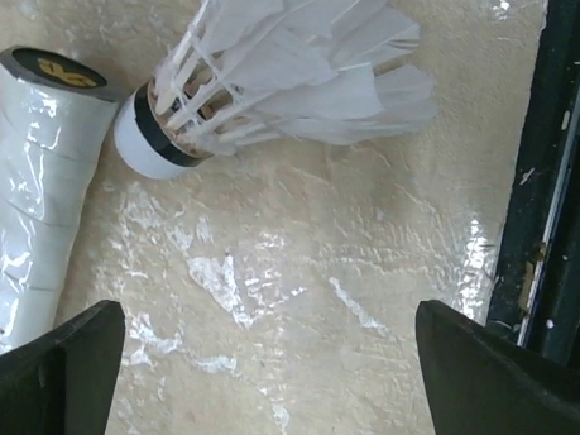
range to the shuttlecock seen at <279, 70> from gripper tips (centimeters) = 7
